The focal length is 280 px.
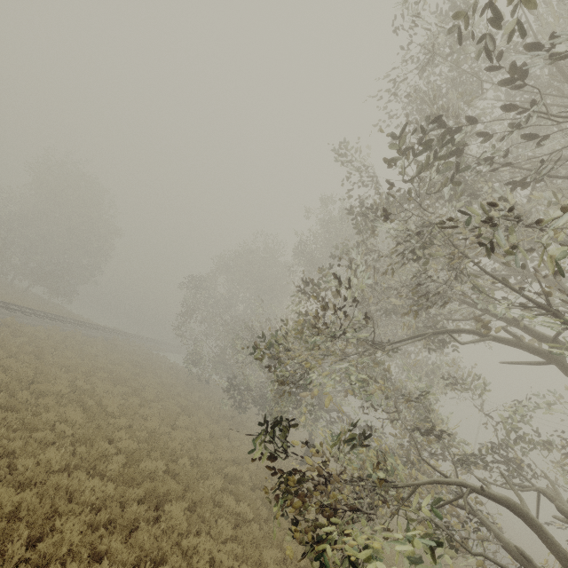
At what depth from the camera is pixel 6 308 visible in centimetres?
1961

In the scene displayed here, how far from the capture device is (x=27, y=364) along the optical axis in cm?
1184

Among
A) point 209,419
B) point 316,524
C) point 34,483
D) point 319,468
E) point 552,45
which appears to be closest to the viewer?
point 552,45

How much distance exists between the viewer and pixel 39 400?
9305mm

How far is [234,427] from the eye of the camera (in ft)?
61.1

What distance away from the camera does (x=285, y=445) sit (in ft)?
16.8

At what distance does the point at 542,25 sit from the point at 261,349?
27.0 ft

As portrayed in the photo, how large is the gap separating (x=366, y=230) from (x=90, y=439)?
423 inches

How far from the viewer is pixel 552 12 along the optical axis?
4734 millimetres

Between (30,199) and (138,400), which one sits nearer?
(138,400)

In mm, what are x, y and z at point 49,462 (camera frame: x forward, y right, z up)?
(6918, -5718, -4356)

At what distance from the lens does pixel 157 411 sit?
1409 cm

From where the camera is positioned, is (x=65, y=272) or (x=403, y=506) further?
(x=65, y=272)

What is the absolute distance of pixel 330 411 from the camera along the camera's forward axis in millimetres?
16781

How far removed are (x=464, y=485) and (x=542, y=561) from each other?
29.3 m

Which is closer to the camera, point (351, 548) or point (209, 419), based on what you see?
point (351, 548)

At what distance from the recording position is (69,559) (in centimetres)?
505

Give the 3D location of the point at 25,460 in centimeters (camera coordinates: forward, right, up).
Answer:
(660, -601, -409)

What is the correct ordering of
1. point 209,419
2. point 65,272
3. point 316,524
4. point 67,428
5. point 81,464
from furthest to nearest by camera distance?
point 65,272
point 209,419
point 67,428
point 81,464
point 316,524
